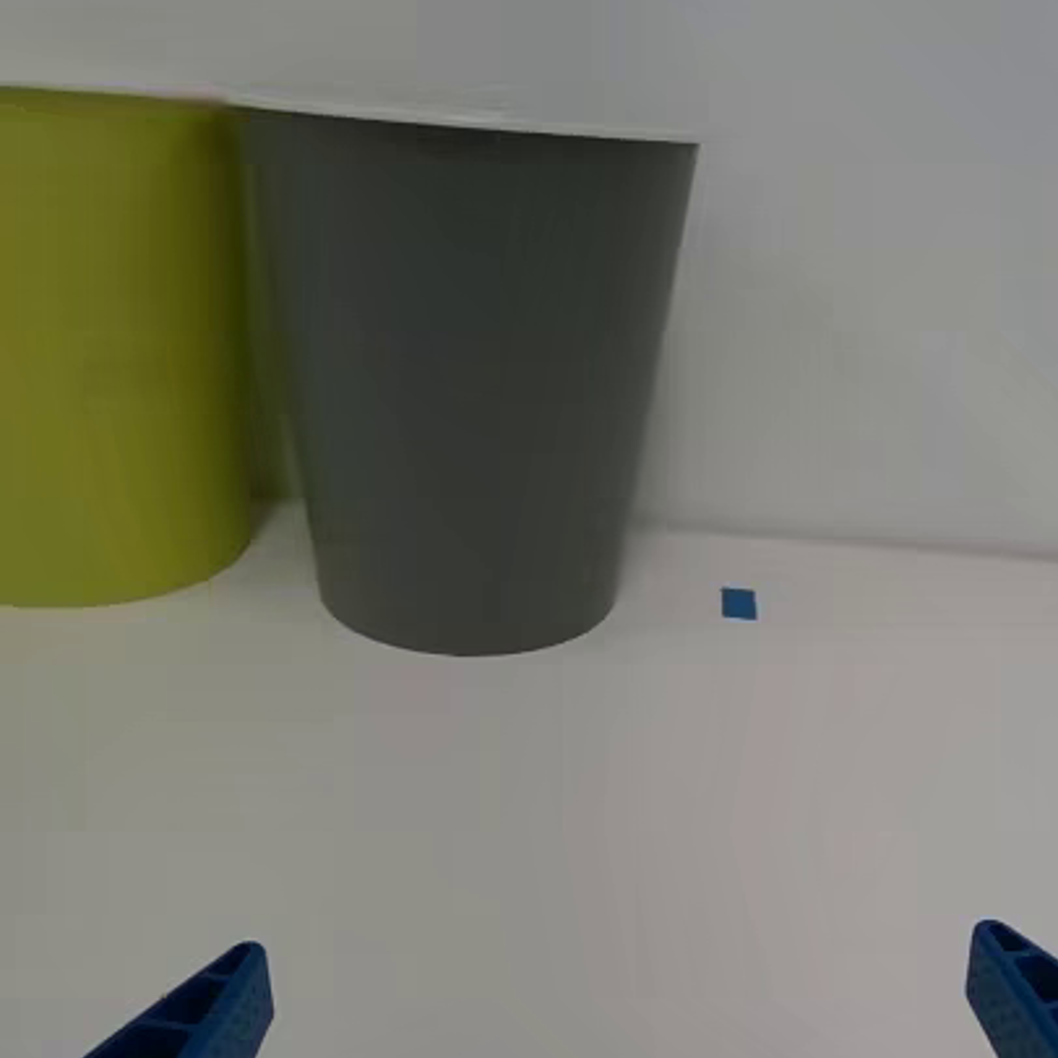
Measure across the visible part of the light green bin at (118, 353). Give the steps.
Physical size ≈ 22.9 cm
Opposite edges: (125, 97), (125, 600)
Apparent size = 600 − 97 = 503 px
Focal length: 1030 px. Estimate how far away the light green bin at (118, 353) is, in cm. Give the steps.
Distance from the camera = focal length × physical size / apparent size = 1030 × 22.9 / 503 = 46.9 cm
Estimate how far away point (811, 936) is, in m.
0.343
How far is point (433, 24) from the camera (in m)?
0.525
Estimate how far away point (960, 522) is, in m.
0.666
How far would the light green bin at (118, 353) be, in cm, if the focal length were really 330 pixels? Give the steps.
Distance from the camera = focal length × physical size / apparent size = 330 × 22.9 / 503 = 15.0 cm
